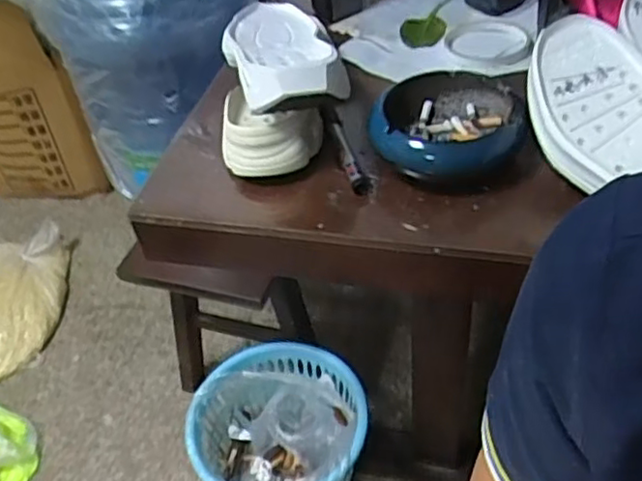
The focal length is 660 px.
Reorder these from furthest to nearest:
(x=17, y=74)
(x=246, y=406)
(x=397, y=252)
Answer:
(x=17, y=74) > (x=246, y=406) > (x=397, y=252)

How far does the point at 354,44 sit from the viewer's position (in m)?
0.774

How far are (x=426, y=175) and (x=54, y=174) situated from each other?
125.1cm

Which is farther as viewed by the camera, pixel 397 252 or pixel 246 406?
pixel 246 406

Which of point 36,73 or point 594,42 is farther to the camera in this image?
point 36,73

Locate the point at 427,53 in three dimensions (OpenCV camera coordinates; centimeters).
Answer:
(12.5, -21.9, 77.2)

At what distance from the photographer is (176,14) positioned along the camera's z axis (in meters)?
0.754

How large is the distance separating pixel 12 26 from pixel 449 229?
3.793 ft

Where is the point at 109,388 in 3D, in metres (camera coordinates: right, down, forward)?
(-0.413, 0.290, 1.290)

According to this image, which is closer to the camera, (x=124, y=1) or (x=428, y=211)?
(x=428, y=211)

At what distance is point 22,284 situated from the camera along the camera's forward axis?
4.671 ft

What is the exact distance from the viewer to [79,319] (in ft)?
4.598

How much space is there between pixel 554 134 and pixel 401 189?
13.6 cm

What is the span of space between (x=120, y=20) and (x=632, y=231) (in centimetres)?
66.4

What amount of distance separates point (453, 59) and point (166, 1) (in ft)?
1.081

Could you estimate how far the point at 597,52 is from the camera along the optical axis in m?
0.573

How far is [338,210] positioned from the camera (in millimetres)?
593

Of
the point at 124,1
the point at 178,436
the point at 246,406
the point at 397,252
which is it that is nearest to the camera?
the point at 397,252

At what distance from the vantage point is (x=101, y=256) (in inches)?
60.29

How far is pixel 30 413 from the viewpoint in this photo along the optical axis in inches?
49.67

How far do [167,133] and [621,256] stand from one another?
70.7cm

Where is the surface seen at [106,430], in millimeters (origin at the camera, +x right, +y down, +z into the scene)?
(-400, 355, 1234)

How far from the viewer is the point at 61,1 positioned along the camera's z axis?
73.8 cm
